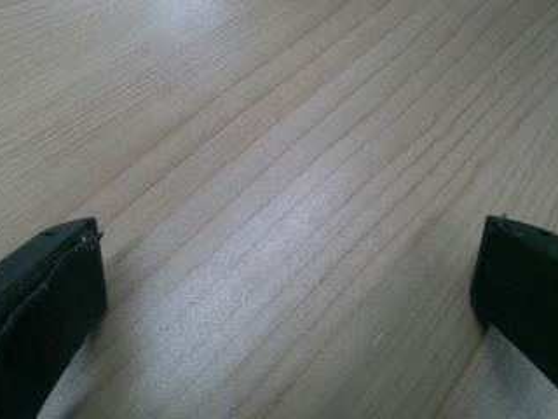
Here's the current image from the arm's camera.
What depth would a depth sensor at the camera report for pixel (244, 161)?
0.125 metres.

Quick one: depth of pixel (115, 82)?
0.132 metres.

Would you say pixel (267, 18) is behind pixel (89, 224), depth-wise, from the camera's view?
Yes.

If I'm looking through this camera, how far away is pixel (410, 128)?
0.137 metres.

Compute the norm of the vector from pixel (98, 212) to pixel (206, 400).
0.063 metres.

